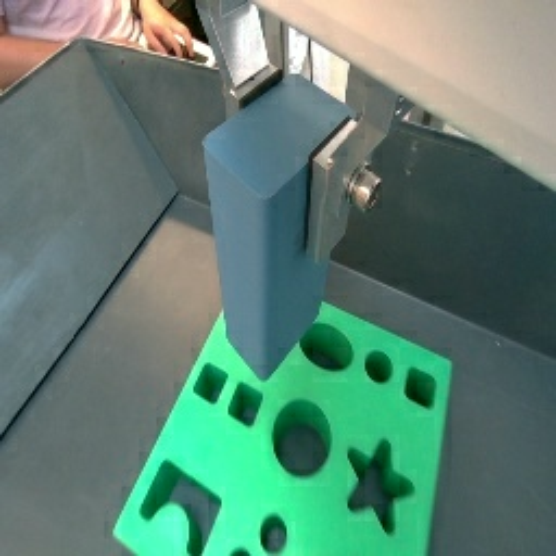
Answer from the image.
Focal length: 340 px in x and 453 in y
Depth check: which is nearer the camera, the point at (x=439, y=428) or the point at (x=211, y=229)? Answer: point at (x=439, y=428)
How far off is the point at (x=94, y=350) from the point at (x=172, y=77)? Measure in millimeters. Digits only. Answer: 279
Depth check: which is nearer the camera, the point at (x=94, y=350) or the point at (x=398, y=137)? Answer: point at (x=398, y=137)
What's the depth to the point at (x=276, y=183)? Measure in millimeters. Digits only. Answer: 106
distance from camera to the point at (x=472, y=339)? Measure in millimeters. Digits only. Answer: 388
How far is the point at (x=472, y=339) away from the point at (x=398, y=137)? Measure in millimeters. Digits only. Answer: 194
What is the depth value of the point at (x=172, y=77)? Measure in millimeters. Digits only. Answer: 441
